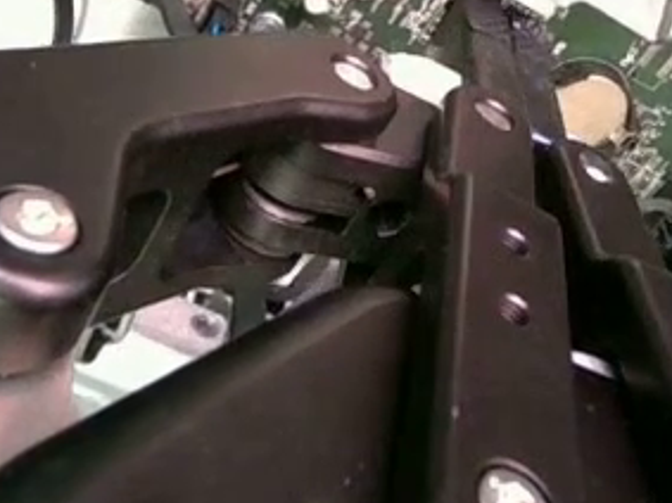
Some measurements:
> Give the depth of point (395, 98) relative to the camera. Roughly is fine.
About 12 centimeters from the camera.
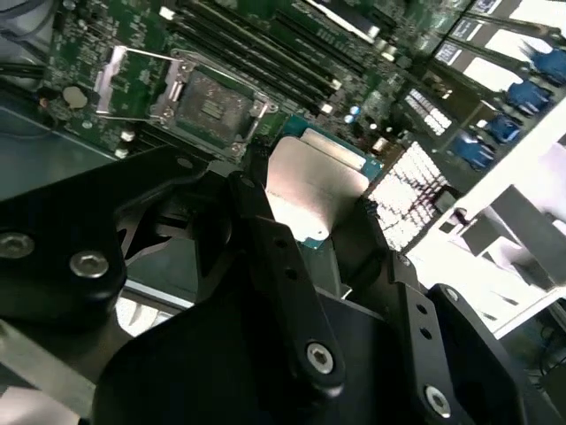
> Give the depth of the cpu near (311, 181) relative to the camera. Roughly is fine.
About 15 centimeters from the camera.
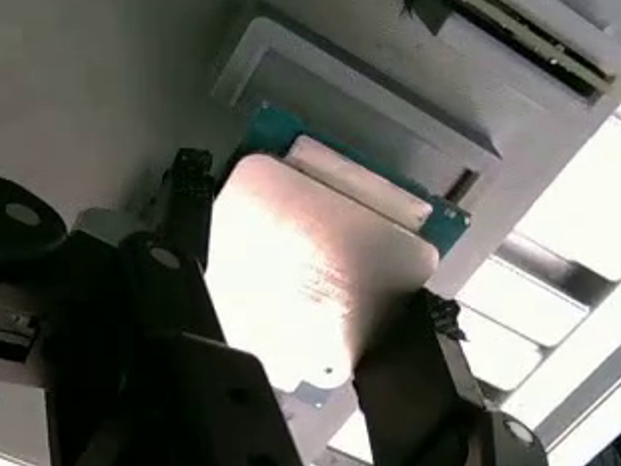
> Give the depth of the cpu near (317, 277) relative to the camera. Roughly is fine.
About 14 centimeters from the camera.
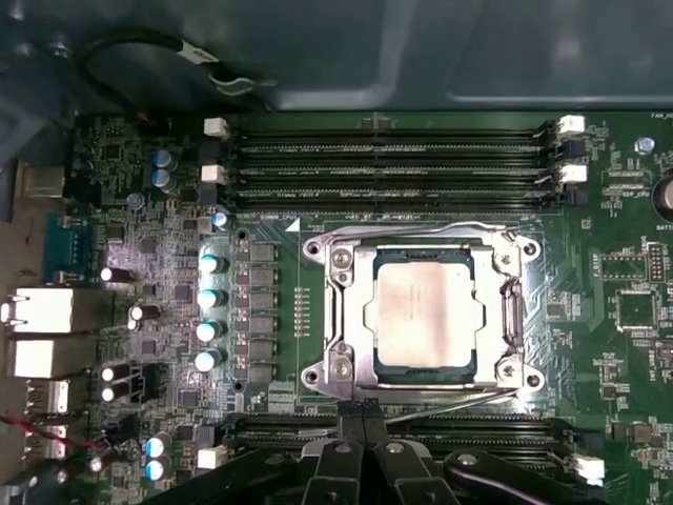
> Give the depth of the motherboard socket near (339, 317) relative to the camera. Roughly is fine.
About 18 centimeters from the camera.
